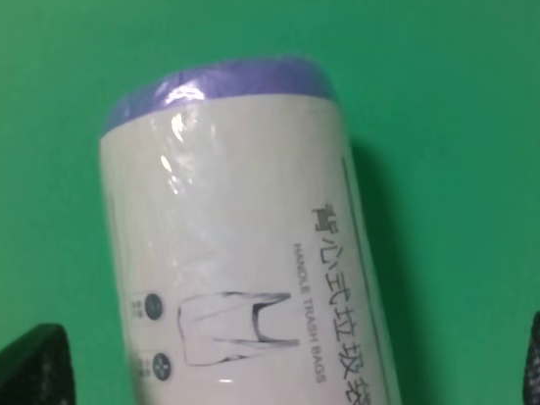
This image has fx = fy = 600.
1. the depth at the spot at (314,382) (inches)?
5.0
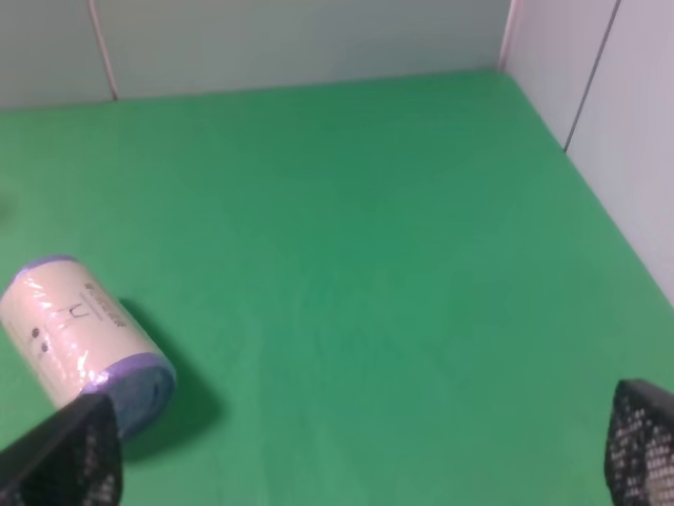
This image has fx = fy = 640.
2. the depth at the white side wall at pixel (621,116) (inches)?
20.4
